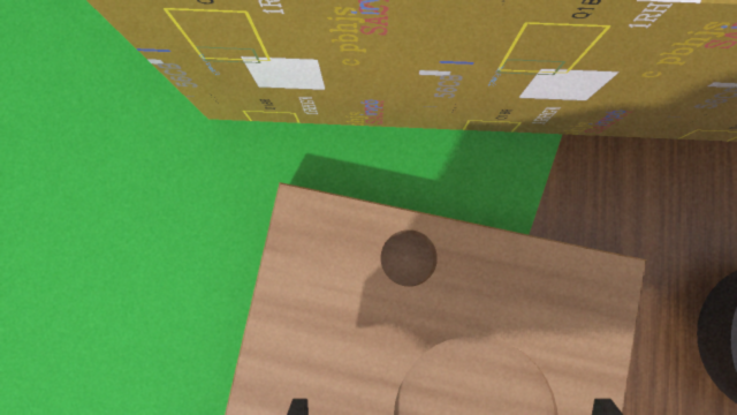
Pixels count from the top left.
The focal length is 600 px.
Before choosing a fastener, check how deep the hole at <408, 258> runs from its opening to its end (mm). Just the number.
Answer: 12
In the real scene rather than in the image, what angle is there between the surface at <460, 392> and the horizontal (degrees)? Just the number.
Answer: 0
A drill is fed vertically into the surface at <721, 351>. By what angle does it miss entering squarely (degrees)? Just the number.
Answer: 86
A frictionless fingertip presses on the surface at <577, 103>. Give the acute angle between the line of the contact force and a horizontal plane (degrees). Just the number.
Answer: 0
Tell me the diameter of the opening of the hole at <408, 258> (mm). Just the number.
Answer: 15
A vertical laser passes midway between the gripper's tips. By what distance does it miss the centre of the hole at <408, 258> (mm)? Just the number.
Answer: 35
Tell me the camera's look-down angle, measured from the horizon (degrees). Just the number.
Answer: 83
